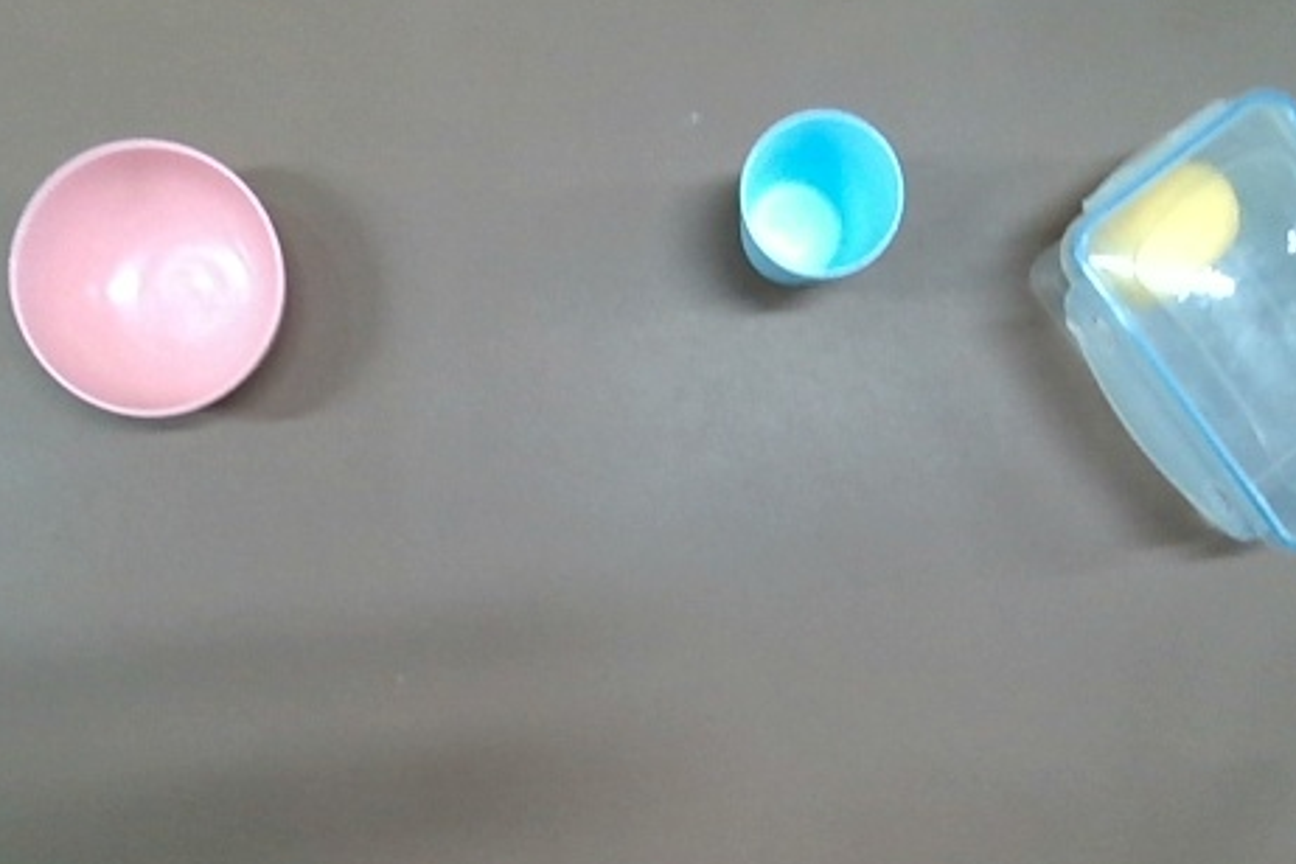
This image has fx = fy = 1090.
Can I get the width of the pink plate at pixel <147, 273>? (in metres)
0.135 m
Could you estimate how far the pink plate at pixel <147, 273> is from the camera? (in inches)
22.9 in
